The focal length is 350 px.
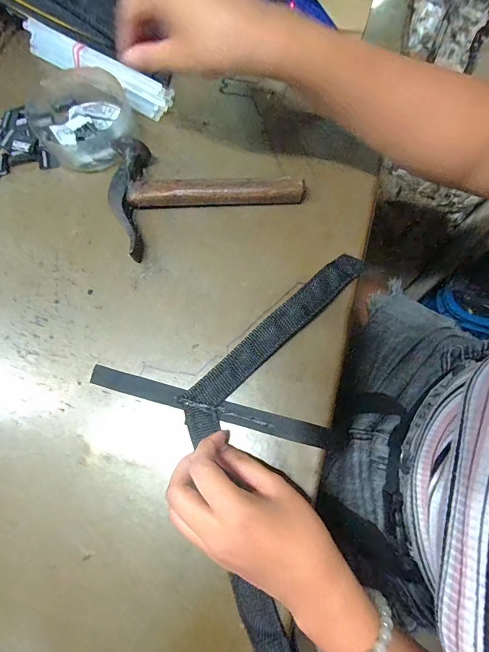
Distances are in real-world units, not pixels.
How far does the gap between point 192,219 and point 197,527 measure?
0.269 metres

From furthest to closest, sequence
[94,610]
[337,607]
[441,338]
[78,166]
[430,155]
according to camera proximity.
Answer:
[441,338]
[78,166]
[430,155]
[94,610]
[337,607]

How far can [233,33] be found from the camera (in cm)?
23.6

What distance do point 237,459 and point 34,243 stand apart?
0.932 ft

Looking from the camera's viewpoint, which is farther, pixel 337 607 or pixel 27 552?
pixel 27 552

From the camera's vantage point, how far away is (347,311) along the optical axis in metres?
0.324

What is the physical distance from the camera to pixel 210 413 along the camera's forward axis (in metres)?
0.292

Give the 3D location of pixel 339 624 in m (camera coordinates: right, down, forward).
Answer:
(0.059, 0.185, 0.217)

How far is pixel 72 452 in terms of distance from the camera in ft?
0.957

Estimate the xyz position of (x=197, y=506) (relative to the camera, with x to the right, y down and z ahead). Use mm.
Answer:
(-31, 119, 233)

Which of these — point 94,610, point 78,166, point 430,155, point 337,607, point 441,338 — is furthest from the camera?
point 441,338

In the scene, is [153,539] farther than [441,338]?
No

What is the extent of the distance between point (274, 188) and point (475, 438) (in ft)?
0.858

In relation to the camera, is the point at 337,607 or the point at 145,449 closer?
the point at 337,607

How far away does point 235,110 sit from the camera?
1.234ft

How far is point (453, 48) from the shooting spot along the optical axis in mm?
392

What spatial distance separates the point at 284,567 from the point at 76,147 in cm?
42.4

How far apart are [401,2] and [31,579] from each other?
2.282 feet

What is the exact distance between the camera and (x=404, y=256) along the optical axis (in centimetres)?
71.2

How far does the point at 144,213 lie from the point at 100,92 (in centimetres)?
15.7

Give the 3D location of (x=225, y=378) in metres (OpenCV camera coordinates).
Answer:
(-0.015, 0.044, 0.300)

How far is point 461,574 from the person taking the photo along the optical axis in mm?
197

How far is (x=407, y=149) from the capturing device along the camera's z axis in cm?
28.3
